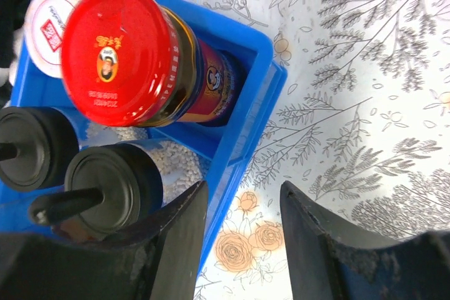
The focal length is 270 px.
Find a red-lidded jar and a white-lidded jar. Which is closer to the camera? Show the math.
Red-lidded jar: at (149, 78), depth ≈ 11.9 cm
White-lidded jar: at (45, 23), depth ≈ 18.4 cm
Compare the depths: 11.9 < 18.4
Answer: red-lidded jar
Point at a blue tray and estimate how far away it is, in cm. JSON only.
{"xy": [224, 144], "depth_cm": 18.0}
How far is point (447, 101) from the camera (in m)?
0.204
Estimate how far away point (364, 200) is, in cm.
23.0
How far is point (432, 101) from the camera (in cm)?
20.7
